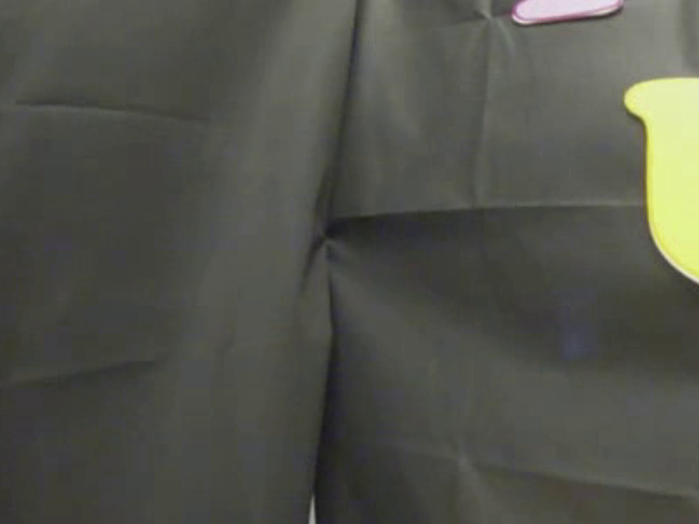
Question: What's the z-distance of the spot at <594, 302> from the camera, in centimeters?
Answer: 67.1 centimeters.

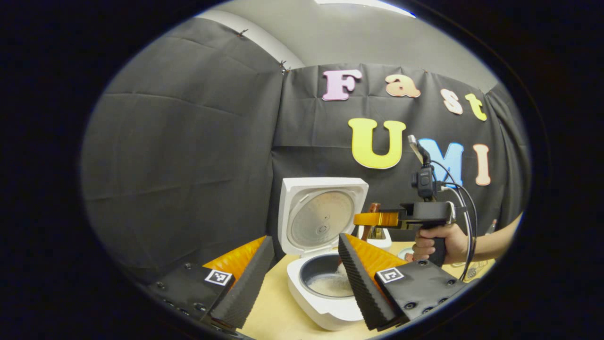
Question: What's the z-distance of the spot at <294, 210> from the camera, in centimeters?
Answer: 32.6 centimeters.

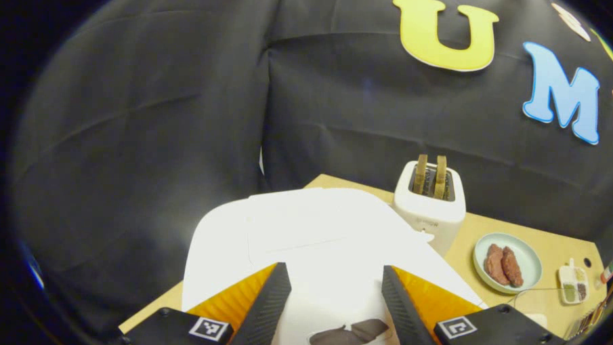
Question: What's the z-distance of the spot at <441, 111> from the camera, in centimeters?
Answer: 54.1 centimeters.

